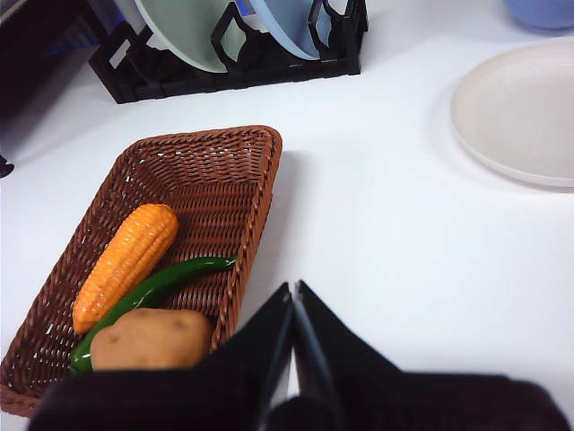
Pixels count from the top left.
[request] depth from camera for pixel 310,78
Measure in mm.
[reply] 576 millimeters
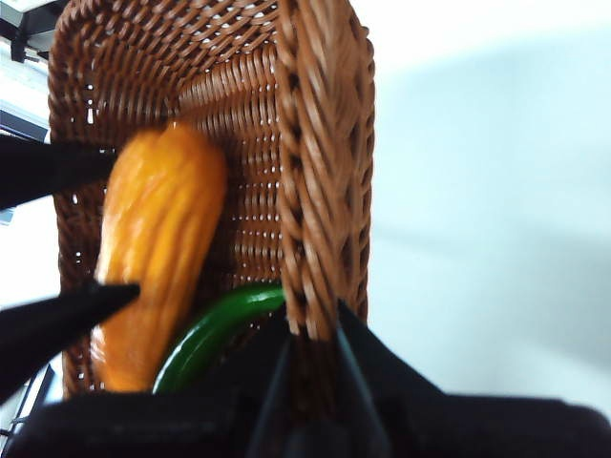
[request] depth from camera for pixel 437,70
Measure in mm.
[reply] 347 millimeters
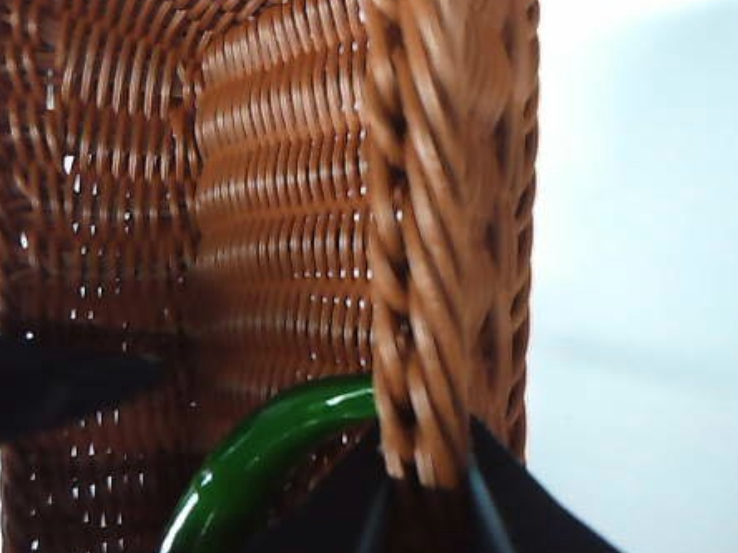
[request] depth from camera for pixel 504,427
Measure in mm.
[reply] 137 millimeters
